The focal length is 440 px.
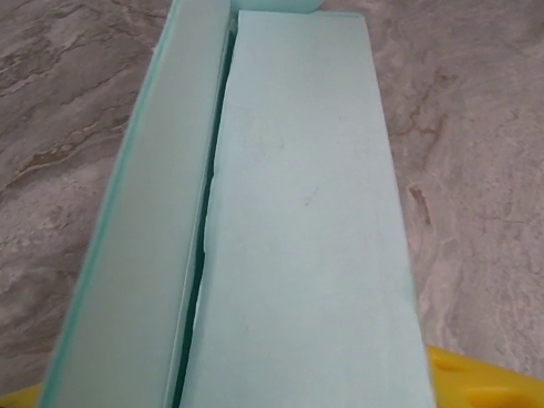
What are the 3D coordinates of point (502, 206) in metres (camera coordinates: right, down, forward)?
(0.112, 0.001, 0.206)

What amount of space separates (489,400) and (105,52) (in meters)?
0.323

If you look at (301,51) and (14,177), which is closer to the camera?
(301,51)

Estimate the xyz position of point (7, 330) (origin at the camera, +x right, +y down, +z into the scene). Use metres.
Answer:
(-0.113, 0.054, 0.188)

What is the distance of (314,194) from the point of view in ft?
0.287

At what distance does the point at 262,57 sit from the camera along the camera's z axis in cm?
11.6

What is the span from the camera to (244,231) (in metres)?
0.082

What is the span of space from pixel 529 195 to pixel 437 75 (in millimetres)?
101

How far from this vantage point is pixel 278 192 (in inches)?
3.46

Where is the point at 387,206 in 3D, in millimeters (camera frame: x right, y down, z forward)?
(23, 1, 85)

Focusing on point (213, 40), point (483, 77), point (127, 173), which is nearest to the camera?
point (127, 173)

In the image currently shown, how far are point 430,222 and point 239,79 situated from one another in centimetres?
13.2

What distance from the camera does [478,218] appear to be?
20.3 cm

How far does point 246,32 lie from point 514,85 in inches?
8.22

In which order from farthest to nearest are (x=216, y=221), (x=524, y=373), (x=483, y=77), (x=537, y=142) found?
1. (x=483, y=77)
2. (x=537, y=142)
3. (x=524, y=373)
4. (x=216, y=221)

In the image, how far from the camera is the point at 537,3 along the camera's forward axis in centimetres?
31.3

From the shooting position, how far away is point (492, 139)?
233 millimetres

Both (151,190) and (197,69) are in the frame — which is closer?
(151,190)

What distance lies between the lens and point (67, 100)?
284 millimetres

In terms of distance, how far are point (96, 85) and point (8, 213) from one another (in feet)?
0.345

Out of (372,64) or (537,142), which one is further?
(537,142)

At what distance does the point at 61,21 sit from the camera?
1.140 ft

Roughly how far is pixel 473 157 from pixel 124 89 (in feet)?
0.715
